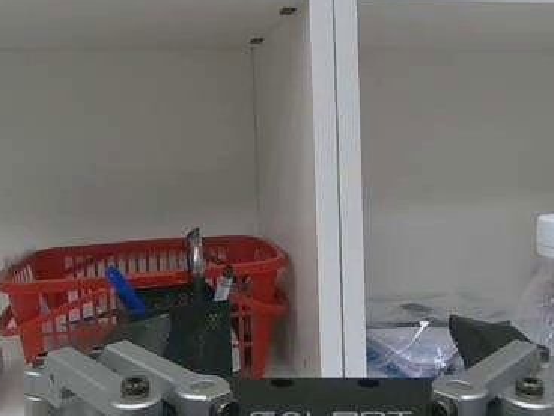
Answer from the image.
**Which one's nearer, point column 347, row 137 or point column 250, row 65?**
point column 347, row 137

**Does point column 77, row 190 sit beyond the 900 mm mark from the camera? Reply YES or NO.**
NO

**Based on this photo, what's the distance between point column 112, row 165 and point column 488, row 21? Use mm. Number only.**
411

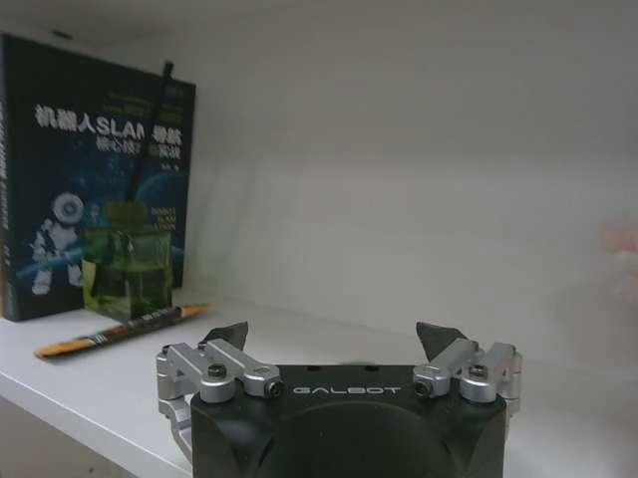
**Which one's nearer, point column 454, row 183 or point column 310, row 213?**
point column 454, row 183

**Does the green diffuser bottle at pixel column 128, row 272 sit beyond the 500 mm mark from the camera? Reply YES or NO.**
NO

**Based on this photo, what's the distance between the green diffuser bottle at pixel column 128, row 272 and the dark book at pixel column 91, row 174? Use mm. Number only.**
119

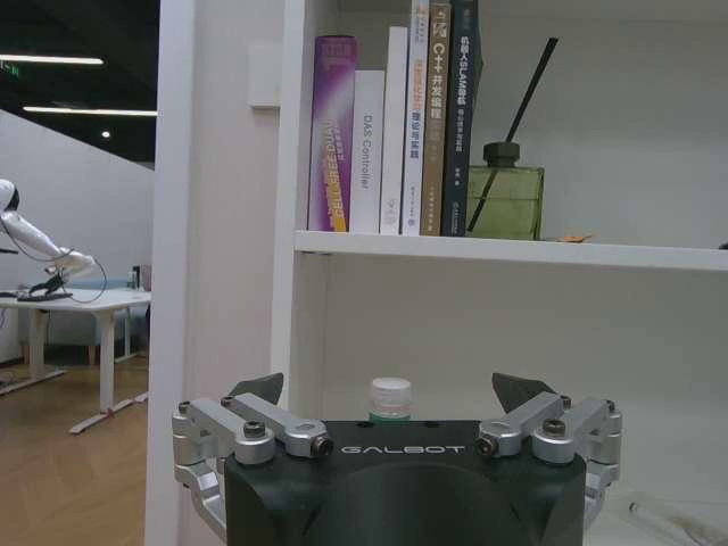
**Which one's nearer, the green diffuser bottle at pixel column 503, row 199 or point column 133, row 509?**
green diffuser bottle at pixel column 503, row 199

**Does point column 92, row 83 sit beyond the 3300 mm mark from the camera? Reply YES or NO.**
YES

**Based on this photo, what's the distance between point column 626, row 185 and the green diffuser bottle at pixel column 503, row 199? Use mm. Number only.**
239

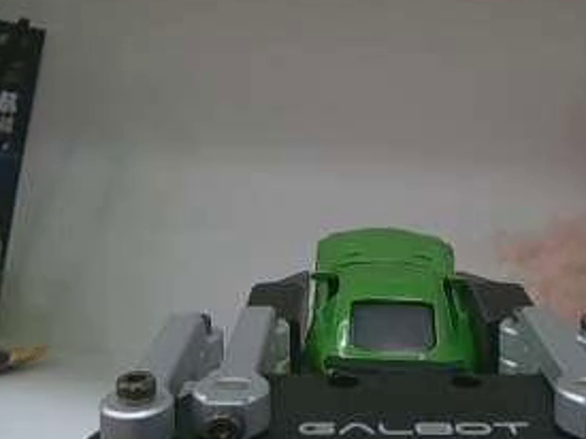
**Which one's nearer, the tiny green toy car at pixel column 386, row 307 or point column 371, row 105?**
tiny green toy car at pixel column 386, row 307

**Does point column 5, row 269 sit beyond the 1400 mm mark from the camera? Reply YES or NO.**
NO

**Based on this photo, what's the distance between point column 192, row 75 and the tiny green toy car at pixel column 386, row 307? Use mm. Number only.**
483

